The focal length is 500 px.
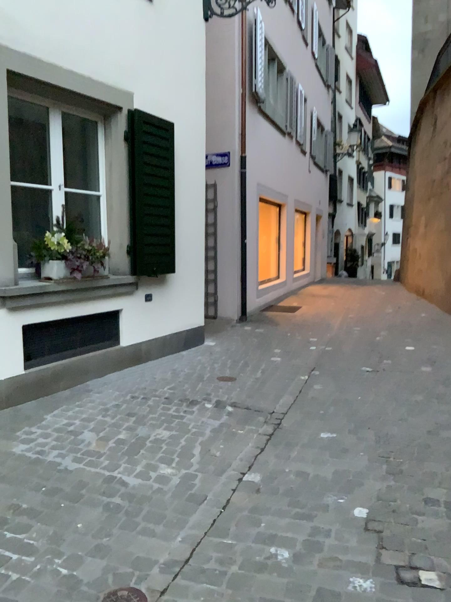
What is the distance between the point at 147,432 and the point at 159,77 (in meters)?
3.45

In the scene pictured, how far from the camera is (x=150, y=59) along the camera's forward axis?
187 inches

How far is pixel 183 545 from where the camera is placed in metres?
2.13

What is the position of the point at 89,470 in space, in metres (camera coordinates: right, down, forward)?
(-0.73, 0.95, 2.70)

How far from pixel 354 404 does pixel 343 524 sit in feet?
5.16

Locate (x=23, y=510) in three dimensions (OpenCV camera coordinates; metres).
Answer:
(-0.93, 1.00, 2.31)

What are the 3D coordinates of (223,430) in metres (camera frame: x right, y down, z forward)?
(-0.01, 0.90, 3.31)

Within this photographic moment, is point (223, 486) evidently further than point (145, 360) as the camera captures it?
No

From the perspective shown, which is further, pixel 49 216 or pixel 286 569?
pixel 49 216

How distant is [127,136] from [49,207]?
106 cm

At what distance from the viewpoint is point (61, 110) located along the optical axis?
4.14 m

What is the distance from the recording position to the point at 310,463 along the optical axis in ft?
9.34

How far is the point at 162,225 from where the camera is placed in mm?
4992

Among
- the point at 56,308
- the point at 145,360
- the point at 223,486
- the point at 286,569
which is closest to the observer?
the point at 286,569

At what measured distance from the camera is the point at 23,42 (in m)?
3.55

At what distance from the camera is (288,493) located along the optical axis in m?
2.53

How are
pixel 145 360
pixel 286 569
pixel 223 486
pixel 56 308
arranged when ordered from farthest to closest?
pixel 145 360 > pixel 56 308 > pixel 223 486 > pixel 286 569

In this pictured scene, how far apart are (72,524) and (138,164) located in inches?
130

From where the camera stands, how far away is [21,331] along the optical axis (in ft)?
12.2

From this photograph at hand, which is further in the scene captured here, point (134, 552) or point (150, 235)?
point (150, 235)

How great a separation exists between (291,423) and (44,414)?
169 centimetres

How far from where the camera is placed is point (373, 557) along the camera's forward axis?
2014mm

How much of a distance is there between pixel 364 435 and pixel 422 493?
72 cm
